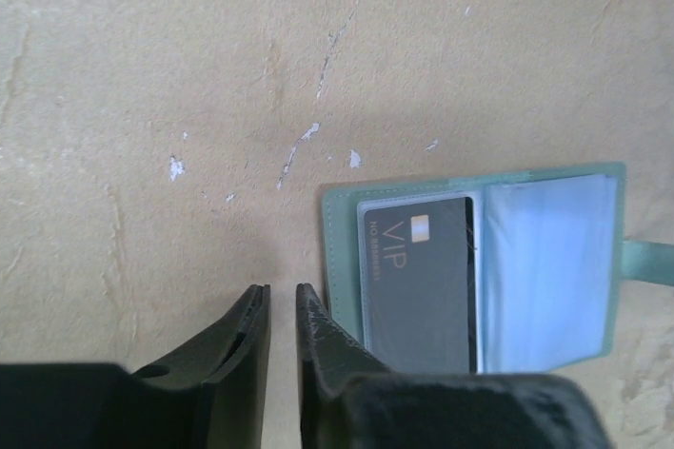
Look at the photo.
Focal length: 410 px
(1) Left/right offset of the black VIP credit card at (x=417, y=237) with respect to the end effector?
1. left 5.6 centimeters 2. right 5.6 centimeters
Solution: 2
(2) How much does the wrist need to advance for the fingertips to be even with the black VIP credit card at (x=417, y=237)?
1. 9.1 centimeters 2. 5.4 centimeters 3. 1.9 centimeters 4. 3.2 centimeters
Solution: 4
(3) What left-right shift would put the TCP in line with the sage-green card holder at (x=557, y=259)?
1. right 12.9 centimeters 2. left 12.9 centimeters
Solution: 1
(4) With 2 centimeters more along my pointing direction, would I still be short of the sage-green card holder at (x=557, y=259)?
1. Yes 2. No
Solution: 1
